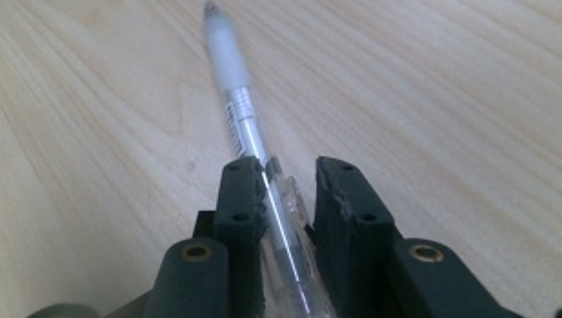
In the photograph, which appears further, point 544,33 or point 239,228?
point 544,33

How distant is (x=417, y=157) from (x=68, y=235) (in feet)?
0.369

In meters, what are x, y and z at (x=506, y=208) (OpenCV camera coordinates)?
(0.064, 0.014, 0.116)

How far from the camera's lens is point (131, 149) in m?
0.135

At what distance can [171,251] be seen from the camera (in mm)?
68

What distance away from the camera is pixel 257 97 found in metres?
0.144

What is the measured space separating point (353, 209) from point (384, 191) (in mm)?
48

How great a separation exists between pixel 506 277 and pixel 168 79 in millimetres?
129

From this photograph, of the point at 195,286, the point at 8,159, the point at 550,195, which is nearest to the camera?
the point at 195,286

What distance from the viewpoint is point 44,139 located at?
0.462 feet

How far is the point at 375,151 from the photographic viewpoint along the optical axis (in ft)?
0.423

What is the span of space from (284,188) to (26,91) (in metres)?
0.124

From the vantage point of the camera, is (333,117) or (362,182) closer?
(362,182)

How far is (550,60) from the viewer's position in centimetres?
14.5

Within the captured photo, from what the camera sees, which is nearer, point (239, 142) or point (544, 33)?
point (239, 142)

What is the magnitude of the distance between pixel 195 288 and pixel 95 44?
14.5cm

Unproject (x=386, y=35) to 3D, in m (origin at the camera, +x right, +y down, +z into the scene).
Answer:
(0.040, -0.048, 0.157)

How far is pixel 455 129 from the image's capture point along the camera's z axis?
0.132 m

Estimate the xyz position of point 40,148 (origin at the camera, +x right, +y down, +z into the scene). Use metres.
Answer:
(-0.088, -0.004, 0.139)

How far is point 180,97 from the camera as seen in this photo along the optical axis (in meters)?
0.147

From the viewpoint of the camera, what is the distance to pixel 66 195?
0.418 feet

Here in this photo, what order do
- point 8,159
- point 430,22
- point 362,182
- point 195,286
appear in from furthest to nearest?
1. point 430,22
2. point 8,159
3. point 362,182
4. point 195,286

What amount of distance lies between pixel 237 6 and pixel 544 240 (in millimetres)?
141
